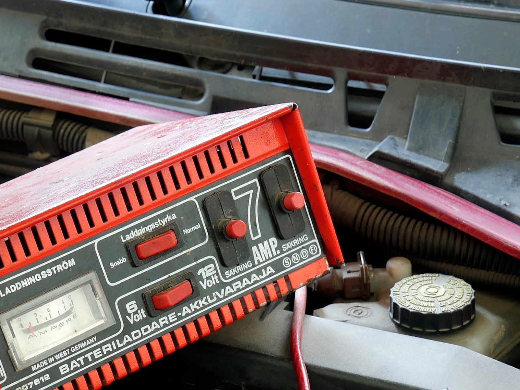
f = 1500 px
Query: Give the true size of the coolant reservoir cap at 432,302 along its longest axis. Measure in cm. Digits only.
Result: 4.9
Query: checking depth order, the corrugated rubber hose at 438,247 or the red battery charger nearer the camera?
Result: red battery charger
